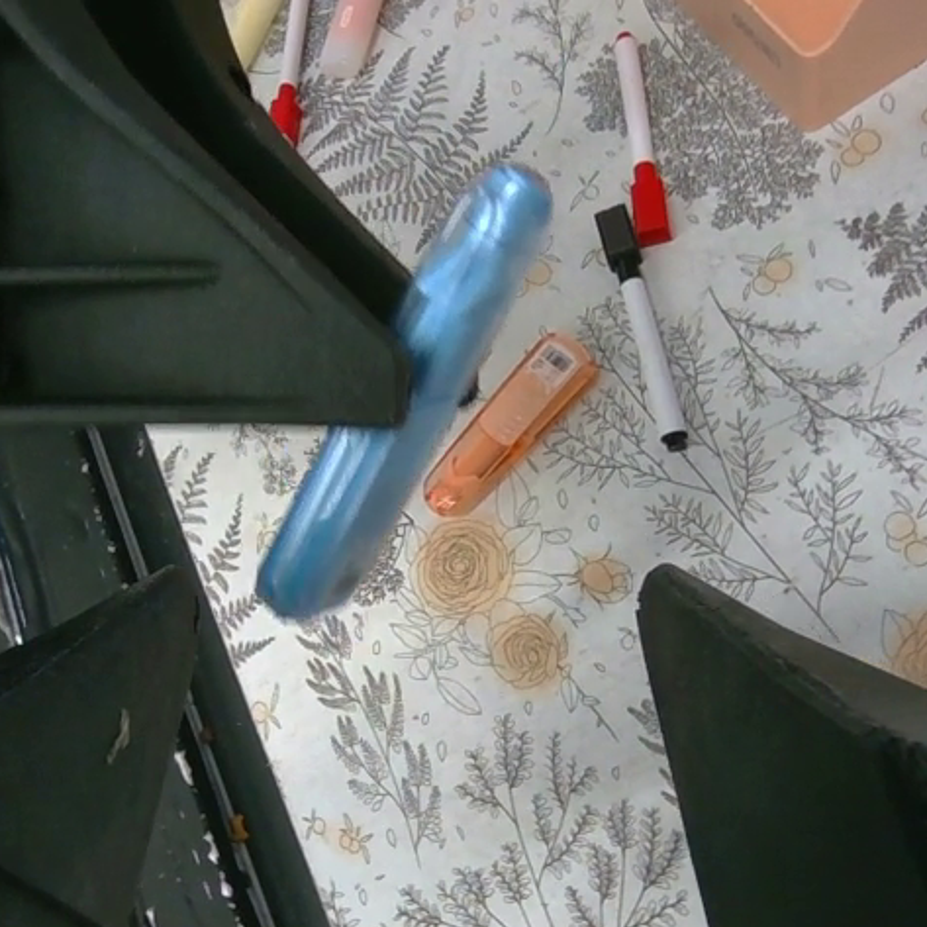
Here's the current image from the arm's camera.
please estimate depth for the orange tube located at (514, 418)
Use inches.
12.9 in
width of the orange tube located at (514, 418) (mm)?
25 mm
